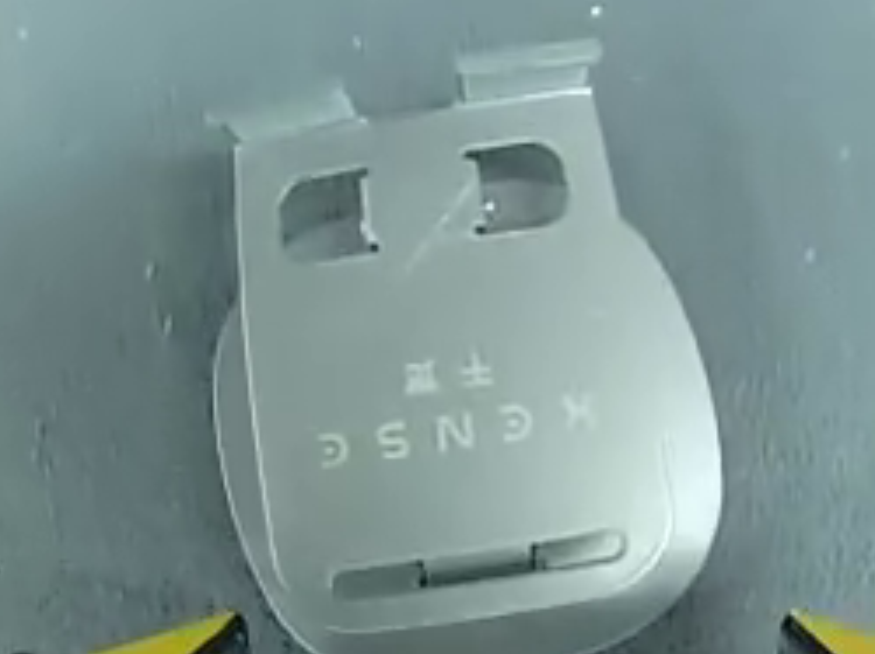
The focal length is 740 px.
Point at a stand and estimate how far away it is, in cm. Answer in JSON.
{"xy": [463, 438], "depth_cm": 10.5}
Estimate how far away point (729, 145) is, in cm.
13.6
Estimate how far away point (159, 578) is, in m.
0.12
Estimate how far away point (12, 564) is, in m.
0.12
